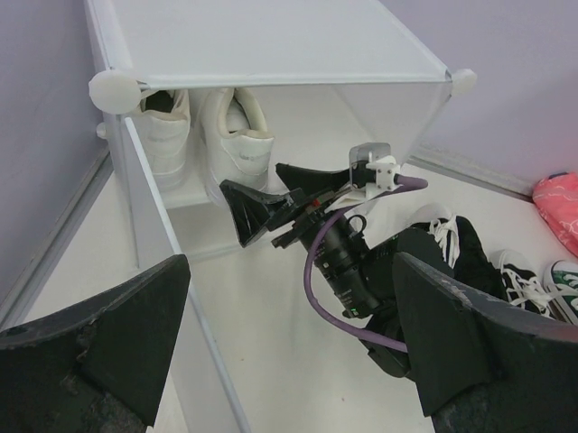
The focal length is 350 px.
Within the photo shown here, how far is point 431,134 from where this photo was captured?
32.34 inches

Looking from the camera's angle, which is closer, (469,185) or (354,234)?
(354,234)

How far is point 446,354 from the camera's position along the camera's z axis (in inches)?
3.80

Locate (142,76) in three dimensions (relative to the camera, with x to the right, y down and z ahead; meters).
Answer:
(-0.125, -0.115, 0.287)

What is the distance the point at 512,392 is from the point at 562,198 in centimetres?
96.3

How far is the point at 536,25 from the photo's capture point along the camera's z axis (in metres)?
0.610

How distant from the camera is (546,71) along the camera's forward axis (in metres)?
0.669

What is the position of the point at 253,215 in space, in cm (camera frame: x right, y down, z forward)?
(-4.3, -0.1, 36.7)

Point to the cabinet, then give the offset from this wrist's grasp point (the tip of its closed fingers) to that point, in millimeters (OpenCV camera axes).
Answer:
(271, 40), offset (-23, -212, 234)

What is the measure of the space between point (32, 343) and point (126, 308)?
0.031m

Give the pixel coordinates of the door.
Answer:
[194,351]

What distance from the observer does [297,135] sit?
554 millimetres

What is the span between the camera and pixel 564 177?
0.846m

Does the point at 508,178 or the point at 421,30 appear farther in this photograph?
the point at 508,178

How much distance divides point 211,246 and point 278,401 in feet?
0.808

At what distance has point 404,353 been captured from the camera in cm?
33.0

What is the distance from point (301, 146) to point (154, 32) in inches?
10.38

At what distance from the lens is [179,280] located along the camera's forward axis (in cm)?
13.6

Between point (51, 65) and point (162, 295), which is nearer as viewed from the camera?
point (162, 295)
